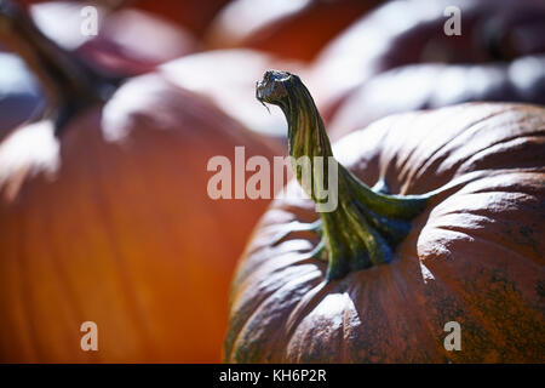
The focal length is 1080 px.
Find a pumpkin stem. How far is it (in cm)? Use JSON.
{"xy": [355, 201], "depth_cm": 58.1}
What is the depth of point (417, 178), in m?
0.607
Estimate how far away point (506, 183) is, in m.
0.569
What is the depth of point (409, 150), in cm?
61.9
